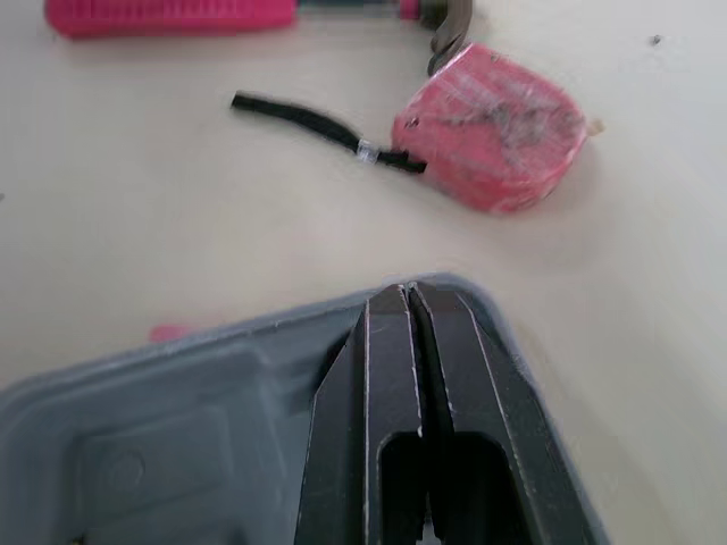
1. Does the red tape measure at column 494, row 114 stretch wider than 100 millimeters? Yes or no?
no
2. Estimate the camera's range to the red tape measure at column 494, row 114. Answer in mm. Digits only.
144
